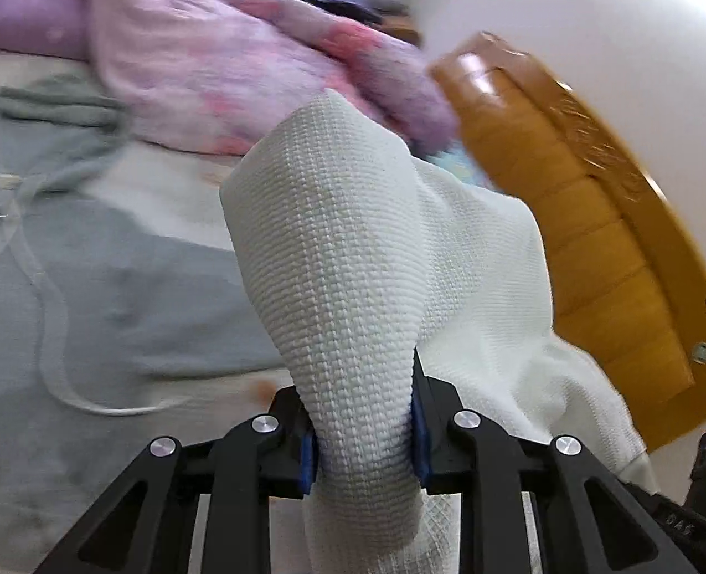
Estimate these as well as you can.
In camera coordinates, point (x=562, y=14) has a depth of 949 millimetres.
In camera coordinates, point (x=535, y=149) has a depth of 956 millimetres.
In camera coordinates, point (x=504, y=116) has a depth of 1069 millimetres.
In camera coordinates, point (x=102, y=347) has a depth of 278 millimetres.
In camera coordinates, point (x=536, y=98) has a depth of 993 millimetres.
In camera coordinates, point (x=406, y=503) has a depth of 83 millimetres.
